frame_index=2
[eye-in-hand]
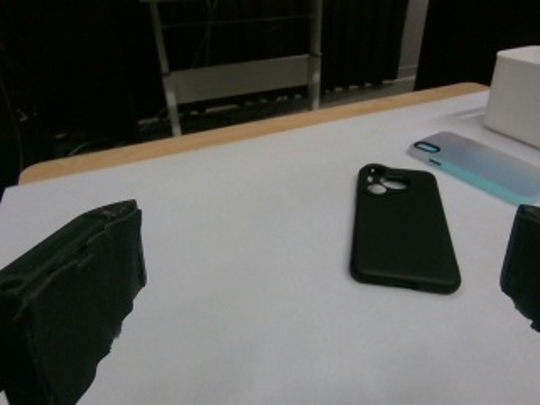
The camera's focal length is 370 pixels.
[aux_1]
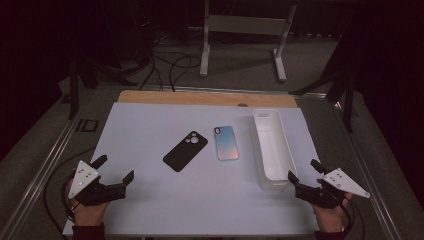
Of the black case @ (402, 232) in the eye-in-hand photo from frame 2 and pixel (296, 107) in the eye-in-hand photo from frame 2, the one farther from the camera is pixel (296, 107) in the eye-in-hand photo from frame 2.
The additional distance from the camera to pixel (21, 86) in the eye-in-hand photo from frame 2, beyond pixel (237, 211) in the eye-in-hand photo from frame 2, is 135.2 cm.
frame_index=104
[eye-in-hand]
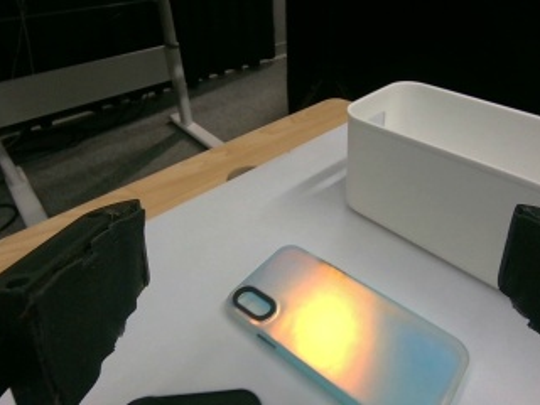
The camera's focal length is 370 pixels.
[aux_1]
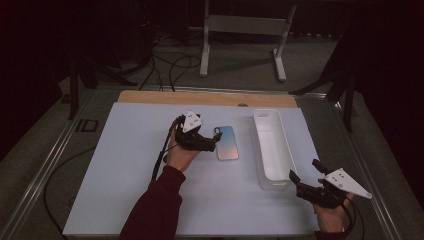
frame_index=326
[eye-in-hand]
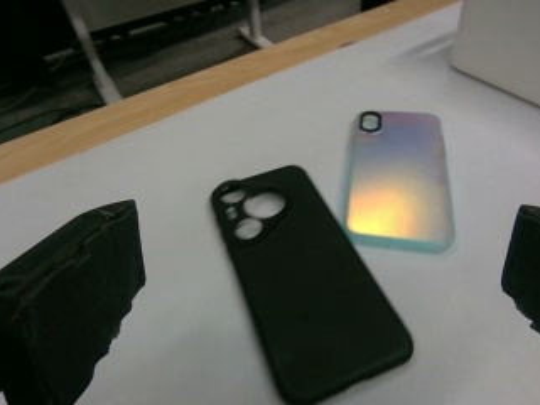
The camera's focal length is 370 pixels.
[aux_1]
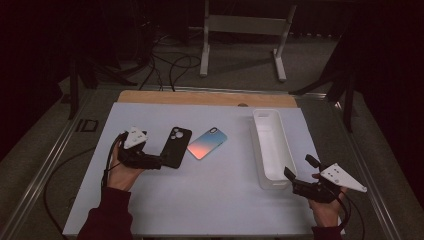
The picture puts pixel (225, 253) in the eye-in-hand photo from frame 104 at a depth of 29.3 cm.
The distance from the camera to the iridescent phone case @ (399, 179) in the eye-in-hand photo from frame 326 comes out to 27.9 cm.
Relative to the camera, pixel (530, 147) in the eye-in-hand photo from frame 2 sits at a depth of 42.5 cm.
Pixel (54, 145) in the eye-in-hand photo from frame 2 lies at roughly 184.9 cm from the camera.
